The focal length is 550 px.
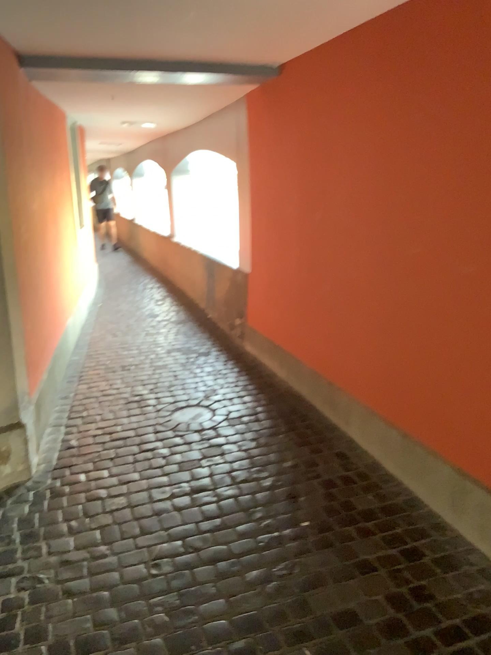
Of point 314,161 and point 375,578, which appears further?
point 314,161

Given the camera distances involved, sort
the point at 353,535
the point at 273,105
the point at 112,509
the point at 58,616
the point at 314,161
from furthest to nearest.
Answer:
the point at 273,105 → the point at 314,161 → the point at 112,509 → the point at 353,535 → the point at 58,616

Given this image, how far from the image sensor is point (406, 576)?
2.01 meters

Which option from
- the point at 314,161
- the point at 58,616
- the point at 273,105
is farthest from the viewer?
the point at 273,105

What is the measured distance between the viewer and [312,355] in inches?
137

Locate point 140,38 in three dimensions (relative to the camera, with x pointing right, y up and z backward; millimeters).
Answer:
(-514, 1395, -2668)

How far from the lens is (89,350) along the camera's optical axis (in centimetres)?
447

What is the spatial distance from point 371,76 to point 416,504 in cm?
195

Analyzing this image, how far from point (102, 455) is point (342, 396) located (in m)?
1.37

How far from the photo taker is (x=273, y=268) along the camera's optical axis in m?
3.97

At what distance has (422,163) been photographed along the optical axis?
228 centimetres

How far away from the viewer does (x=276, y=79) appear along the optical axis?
3549 mm

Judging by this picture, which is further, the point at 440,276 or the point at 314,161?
the point at 314,161

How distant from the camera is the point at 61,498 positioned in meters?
2.48

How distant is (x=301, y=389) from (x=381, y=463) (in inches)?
37.1

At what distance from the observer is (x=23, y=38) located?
2.69 metres

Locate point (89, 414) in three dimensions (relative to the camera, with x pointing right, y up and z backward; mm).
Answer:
(-953, -539, -3332)

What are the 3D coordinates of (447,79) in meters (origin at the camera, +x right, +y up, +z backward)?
(0.76, 0.94, -2.09)

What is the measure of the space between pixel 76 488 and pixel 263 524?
904mm

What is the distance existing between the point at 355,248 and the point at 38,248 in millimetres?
1770

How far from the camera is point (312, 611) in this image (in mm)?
1855

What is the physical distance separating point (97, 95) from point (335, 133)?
2048 mm

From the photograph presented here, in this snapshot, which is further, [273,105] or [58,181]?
[58,181]
